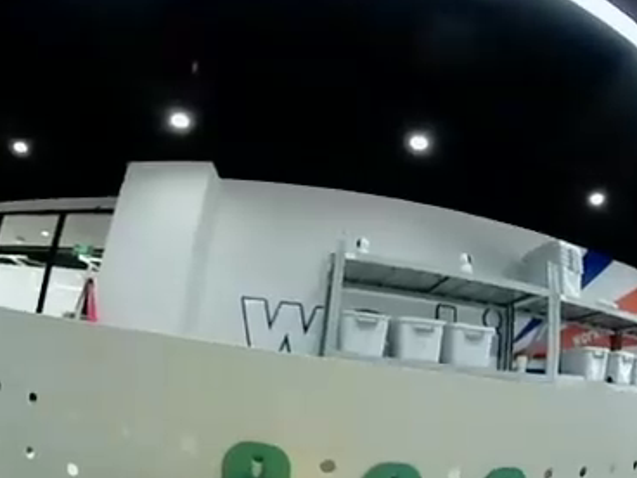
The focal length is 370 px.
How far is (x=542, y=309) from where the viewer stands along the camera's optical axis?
250.5 cm

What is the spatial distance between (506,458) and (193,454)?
126 mm

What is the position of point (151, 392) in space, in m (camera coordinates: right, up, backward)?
(-0.061, -0.055, -0.116)

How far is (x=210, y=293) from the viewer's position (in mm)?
2556

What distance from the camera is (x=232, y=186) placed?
2.903 m

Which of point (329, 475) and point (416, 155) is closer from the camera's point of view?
point (329, 475)

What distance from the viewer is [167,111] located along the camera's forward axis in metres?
2.633

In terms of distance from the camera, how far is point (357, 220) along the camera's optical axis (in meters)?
2.863

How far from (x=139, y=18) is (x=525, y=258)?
3.291 metres

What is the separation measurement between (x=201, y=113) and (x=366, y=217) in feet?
4.962

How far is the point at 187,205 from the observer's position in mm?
2536

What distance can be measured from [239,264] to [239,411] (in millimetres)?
2596

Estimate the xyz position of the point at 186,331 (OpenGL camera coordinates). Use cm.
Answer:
(-89.9, -61.9, -231.7)

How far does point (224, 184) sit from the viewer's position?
2909 mm

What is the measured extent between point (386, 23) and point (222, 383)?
228.6 cm

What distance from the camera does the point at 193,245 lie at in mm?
2429

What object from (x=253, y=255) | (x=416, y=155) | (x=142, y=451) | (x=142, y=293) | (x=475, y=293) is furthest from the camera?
(x=416, y=155)

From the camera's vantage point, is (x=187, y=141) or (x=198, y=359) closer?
(x=198, y=359)

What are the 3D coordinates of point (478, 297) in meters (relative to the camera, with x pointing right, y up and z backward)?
(1.201, -0.368, -2.524)

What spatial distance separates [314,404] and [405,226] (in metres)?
2.863

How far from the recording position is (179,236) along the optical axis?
96.16 inches

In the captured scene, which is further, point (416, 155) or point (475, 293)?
point (416, 155)

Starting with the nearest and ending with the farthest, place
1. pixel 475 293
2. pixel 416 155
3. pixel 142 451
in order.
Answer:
pixel 142 451
pixel 475 293
pixel 416 155
